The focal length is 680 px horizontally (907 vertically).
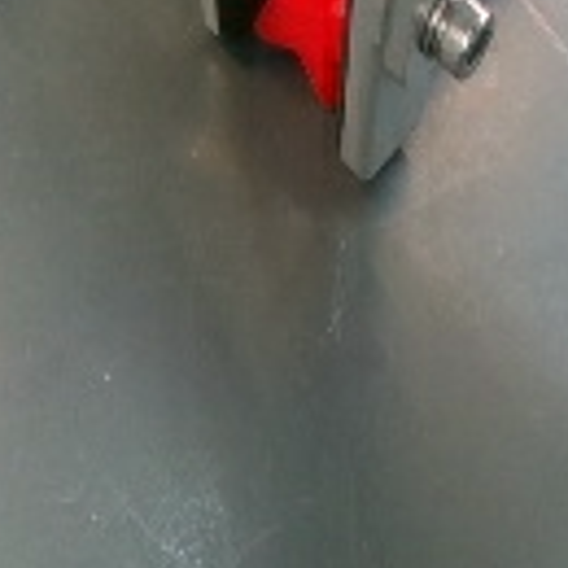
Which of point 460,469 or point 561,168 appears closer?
point 460,469

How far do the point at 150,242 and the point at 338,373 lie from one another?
42mm

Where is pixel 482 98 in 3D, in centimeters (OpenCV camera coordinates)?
(4.5, -3.2, 15.3)

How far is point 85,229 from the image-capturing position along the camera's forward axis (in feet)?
0.451

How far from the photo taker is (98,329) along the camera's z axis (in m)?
0.130

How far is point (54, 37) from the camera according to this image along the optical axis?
0.504 feet

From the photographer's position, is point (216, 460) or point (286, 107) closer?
point (216, 460)

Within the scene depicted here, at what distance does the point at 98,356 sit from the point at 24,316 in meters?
0.016

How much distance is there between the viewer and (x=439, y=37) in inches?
4.76

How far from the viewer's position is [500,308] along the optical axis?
0.445 ft

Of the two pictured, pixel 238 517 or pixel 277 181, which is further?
pixel 277 181

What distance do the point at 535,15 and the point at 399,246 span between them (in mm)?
62

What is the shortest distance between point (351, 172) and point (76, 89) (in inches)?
2.46

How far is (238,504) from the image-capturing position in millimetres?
121

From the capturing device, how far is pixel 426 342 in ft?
0.435

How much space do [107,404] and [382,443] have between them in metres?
0.050

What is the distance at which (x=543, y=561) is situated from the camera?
4.73 inches

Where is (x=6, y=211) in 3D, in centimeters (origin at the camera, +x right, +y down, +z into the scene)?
(-5.7, -1.1, 13.8)

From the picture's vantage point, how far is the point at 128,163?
0.143 metres

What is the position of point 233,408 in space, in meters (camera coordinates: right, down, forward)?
(-0.009, 0.017, 0.127)
